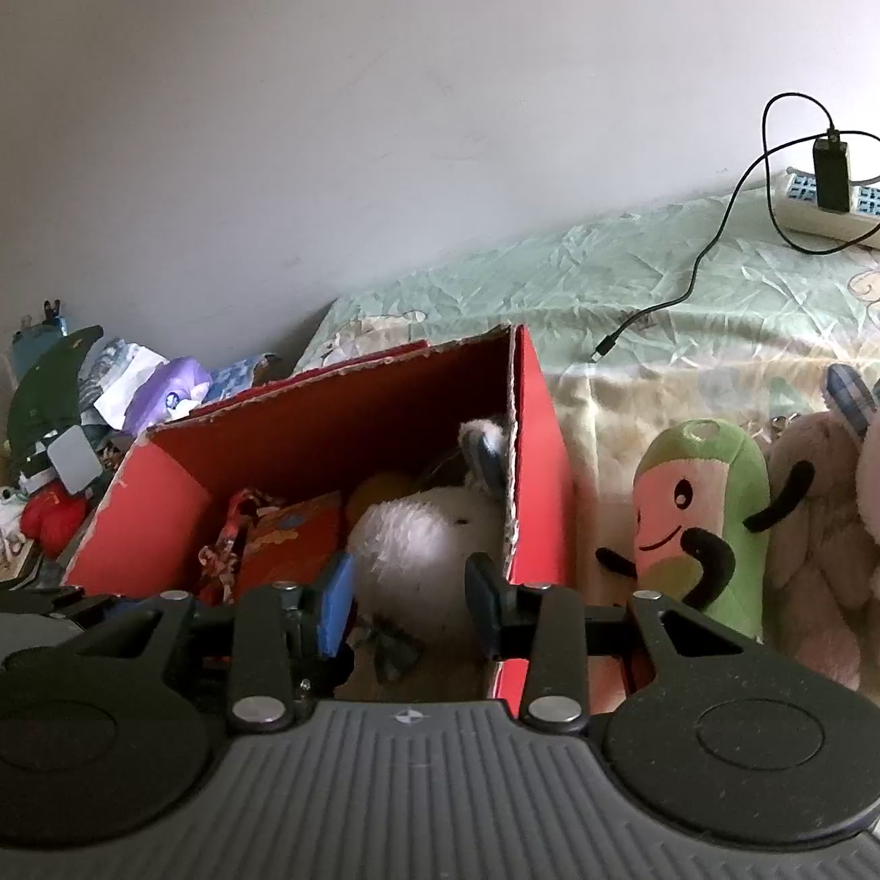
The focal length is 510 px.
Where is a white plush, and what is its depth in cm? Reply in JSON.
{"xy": [412, 545], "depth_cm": 17.9}
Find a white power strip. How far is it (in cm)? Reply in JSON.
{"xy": [796, 209], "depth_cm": 35.6}
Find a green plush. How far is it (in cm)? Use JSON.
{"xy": [702, 499], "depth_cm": 19.2}
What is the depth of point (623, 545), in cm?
26.3
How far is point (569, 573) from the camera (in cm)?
24.4
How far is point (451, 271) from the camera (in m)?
0.603
